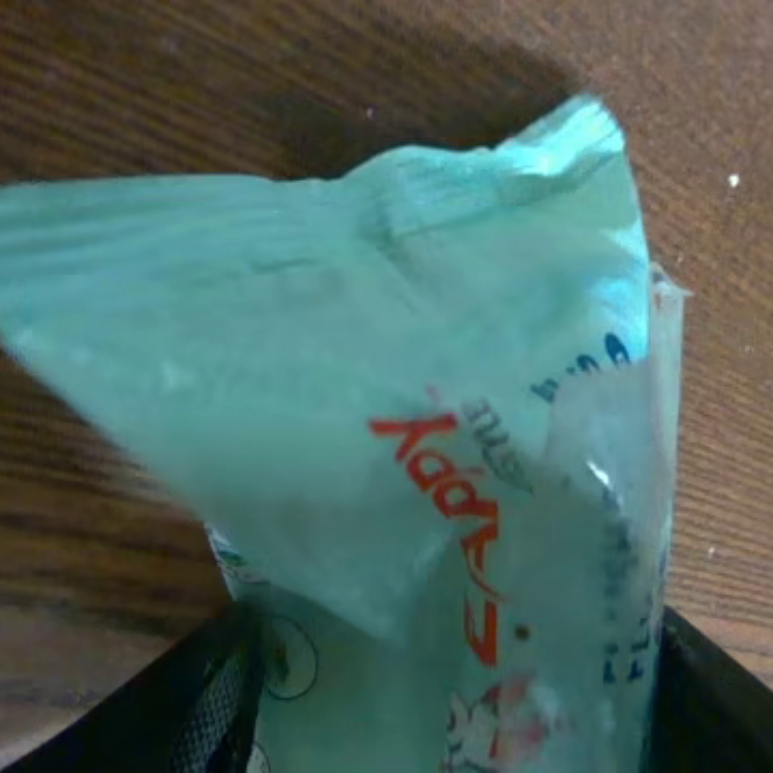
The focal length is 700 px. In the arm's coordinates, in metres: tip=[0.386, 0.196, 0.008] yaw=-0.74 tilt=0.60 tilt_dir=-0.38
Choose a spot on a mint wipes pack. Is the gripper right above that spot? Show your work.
Mint wipes pack: pixel (370, 346)
Going straight down, the gripper lands at: (436, 639)
Gap right in the picture: about -0.009 m
Gap up in the picture: about 0.042 m
Picture right, in the arm's axes = (cos(yaw), sin(yaw)) = (cos(-0.74), sin(-0.74)) = (0.738, -0.674)
Picture up, in the arm's axes = (-sin(yaw), cos(yaw)) = (0.674, 0.738)
Move = gap right * picture right + gap up * picture up = -0.009 * (0.738, -0.674) + 0.042 * (0.674, 0.738) = (0.022, 0.037) m
Goal = tip + move = (0.386, 0.196) + (0.022, 0.037) = (0.408, 0.233) m
Length of the move = sqrt(0.022^2 + 0.037^2) = 0.043 m
Lined up (within 0.02 m)? 0.043 >= 0.02, so no
